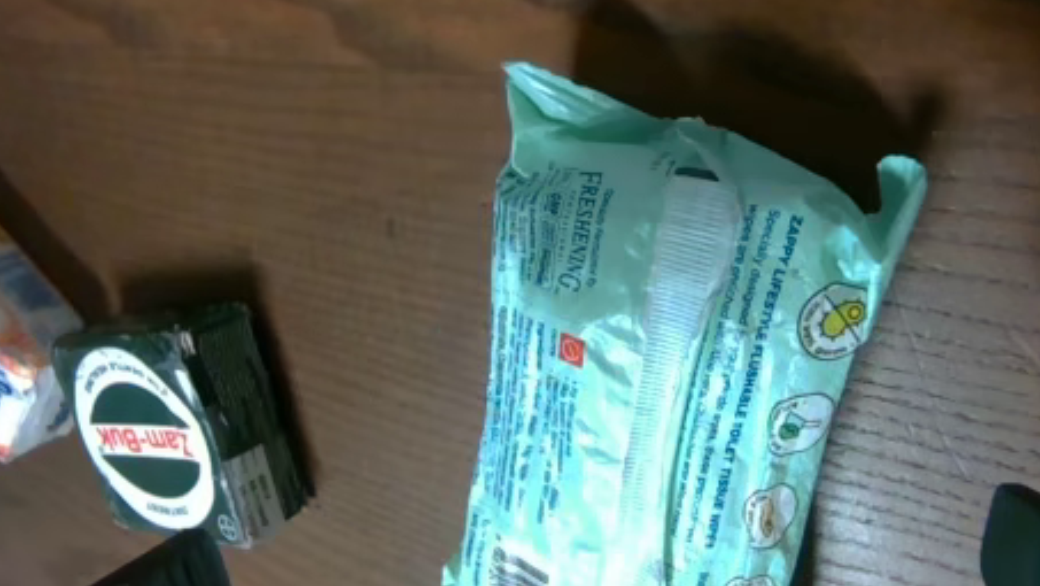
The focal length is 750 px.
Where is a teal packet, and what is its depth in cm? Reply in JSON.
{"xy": [692, 263], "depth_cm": 11.3}
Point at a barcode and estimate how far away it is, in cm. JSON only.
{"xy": [520, 582], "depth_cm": 14.6}
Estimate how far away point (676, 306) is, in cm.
11.6
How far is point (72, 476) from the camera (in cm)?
27.6
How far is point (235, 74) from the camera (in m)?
0.18
